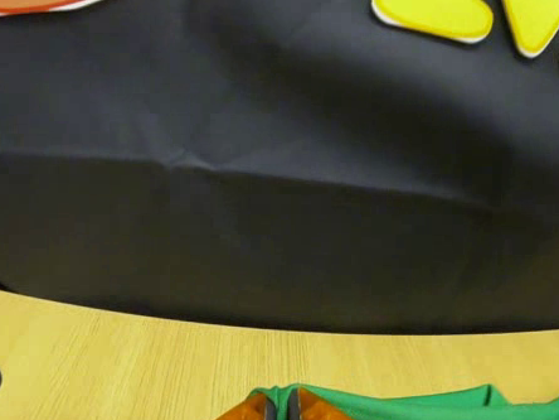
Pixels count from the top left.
### The point at x=543, y=131 farther than the wooden table at x=53, y=414 by?
(A) 15.9 cm
(B) 7.0 cm
(C) 24.1 cm
(D) 10.5 cm
B

### Estimate the distance that separates the wooden table at x=53, y=414 and the point at x=282, y=164.
(A) 58.1 cm
(B) 14.6 cm
(C) 29.1 cm
(D) 7.3 cm
C

### Depth of the point at x=392, y=99 from the viewer?
(A) 7.3 cm
(B) 29.9 cm
(C) 18.7 cm
(D) 11.7 cm
B

### How far away from the viewer does the point at x=398, y=313 sit?
(A) 38.7 cm
(B) 129.1 cm
(C) 70.7 cm
(D) 21.2 cm
A

### what depth is the point at x=413, y=323 at
(A) 27.1 cm
(B) 57.4 cm
(C) 18.6 cm
(D) 39.5 cm
D

